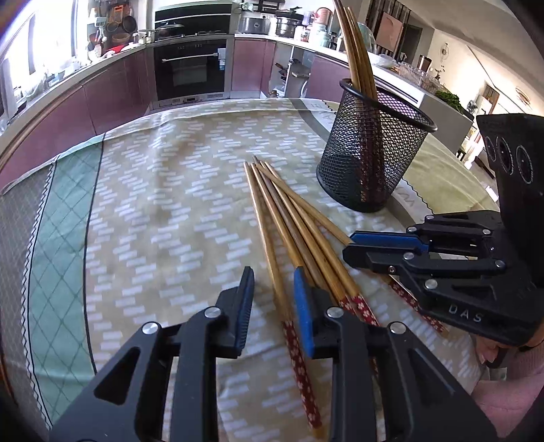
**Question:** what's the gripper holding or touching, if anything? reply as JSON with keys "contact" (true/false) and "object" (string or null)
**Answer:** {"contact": true, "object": "wooden chopstick"}

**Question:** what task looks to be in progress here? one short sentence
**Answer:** It looks like chopsticks are being moved between the table and the black mesh cup.

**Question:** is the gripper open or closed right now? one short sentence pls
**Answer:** The gripper's black fingers are open, with a clear gap between them.

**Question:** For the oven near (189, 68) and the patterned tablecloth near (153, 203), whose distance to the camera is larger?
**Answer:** The oven.

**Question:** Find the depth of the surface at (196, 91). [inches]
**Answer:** 73.3 inches.

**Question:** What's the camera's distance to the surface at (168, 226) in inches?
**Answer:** 5.6 inches.

